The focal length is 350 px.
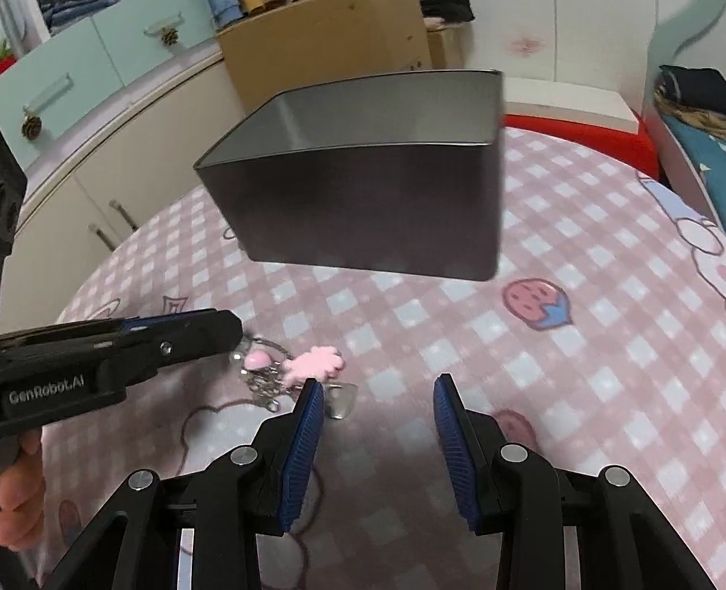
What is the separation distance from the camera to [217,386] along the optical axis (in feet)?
0.506

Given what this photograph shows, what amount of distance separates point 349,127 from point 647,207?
0.197m

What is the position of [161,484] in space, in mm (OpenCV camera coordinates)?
(-48, 44, 64)

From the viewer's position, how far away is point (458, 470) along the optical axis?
0.080 metres

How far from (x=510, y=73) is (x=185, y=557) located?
1.570 metres

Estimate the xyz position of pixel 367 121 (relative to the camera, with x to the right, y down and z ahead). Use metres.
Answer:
(0.002, -0.111, 0.206)

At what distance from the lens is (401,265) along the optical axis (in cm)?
16.5

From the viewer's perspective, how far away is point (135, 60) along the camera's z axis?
1.989 ft

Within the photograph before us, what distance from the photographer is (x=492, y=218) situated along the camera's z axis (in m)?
0.128

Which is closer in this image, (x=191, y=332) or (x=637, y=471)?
(x=637, y=471)

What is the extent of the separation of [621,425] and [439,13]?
4.005 feet

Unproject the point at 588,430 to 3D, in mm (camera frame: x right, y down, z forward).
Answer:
(82, 49, 102)

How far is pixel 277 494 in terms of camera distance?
0.220 feet

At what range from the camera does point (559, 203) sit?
0.174 meters

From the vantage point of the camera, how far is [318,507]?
11.0 centimetres

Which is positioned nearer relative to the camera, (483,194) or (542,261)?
(483,194)

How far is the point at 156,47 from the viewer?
0.644 m

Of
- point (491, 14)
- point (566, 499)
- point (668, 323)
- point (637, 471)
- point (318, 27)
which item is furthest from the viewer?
point (491, 14)

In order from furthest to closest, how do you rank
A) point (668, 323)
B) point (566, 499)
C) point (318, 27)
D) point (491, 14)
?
point (491, 14) > point (318, 27) > point (668, 323) > point (566, 499)

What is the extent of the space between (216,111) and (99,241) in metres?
0.462

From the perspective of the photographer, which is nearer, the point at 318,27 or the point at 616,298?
the point at 616,298

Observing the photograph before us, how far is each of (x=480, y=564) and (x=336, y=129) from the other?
24.4cm
